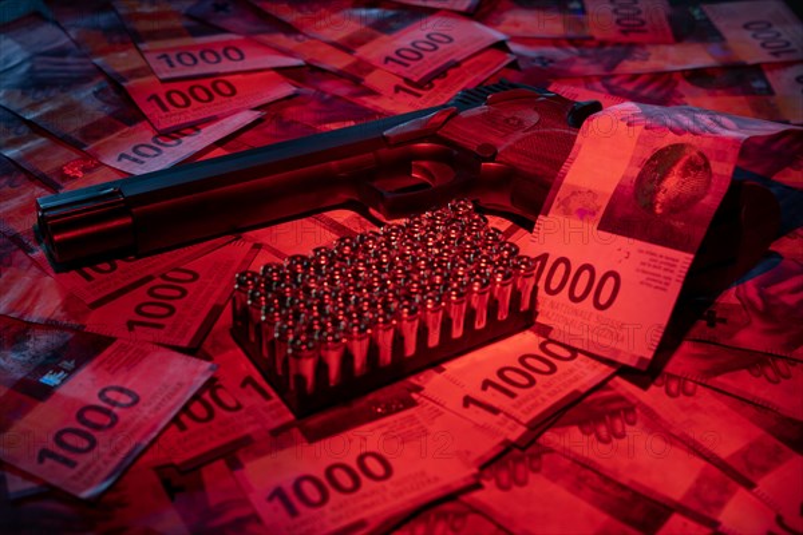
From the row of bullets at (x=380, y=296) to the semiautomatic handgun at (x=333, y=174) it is 8.0 centimeters.
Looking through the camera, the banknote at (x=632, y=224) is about 41.7 centimeters away.
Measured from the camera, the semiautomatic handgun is 45.1 centimeters away.
